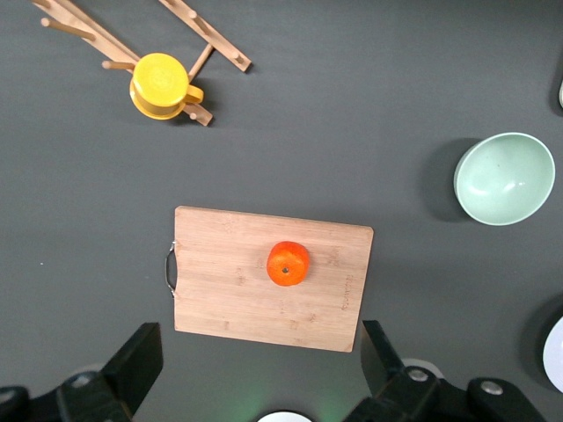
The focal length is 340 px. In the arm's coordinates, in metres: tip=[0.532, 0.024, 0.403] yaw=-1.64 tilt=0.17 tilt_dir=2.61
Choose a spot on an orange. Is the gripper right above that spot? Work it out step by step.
Orange: at (288, 259)
Where the gripper would land: (296, 192)
Offset right in the image ~ -0.012 m
Offset up in the image ~ -0.092 m
Image right, in the arm's axes = (cos(yaw), sin(yaw)) = (cos(-1.64), sin(-1.64)) = (-0.069, -0.998)
Image up, in the arm's axes = (-sin(yaw), cos(yaw)) = (0.998, -0.069)
Move = offset right * image right + offset up * image up = -0.012 * (-0.069, -0.998) + (-0.092) * (0.998, -0.069) = (-0.091, 0.018) m
Goal = tip + move = (0.532, 0.024) + (-0.091, 0.018) = (0.441, 0.042) m
Distance to move = sqrt((-0.091)**2 + 0.018**2) = 0.093 m
Lined up (within 0.02 m)? 0.093 >= 0.02, so no
